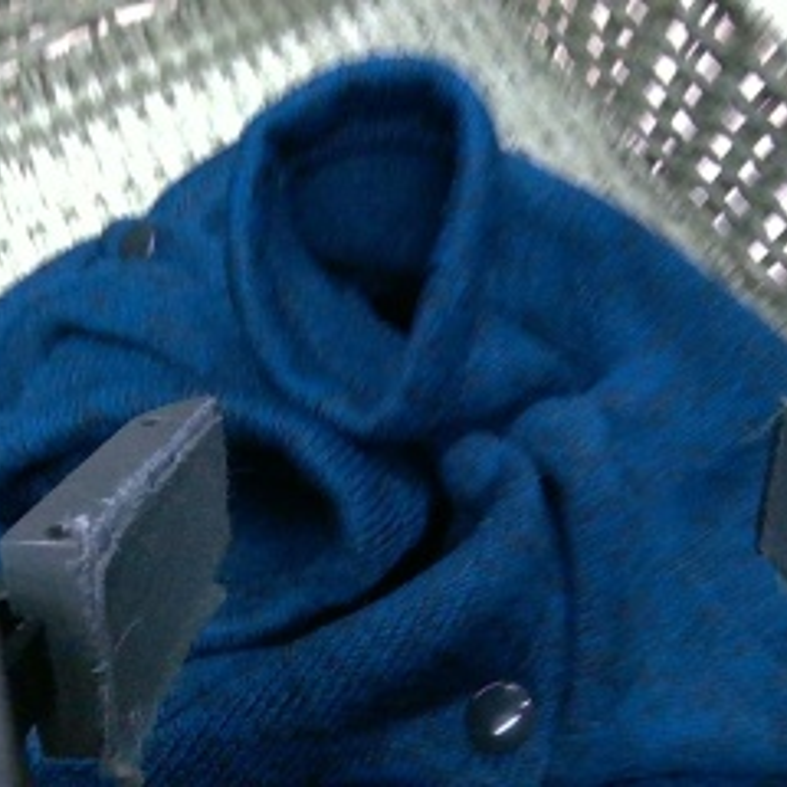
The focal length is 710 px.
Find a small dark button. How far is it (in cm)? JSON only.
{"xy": [503, 713], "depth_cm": 12.8}
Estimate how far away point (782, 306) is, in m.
0.178
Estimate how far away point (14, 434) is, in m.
0.143
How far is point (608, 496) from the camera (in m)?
0.145
